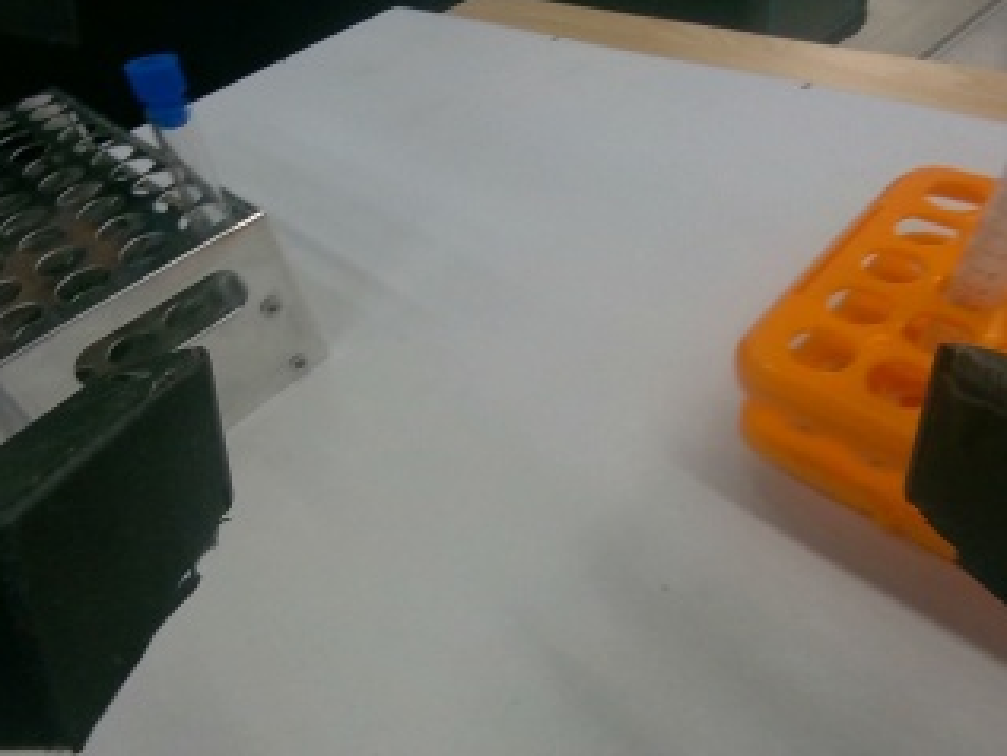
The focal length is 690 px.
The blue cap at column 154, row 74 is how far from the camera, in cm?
21.8 cm

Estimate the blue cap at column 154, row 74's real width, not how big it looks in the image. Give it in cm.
1.6 cm

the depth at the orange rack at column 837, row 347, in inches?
7.7 in

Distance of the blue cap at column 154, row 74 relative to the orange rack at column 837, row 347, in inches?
8.9 in

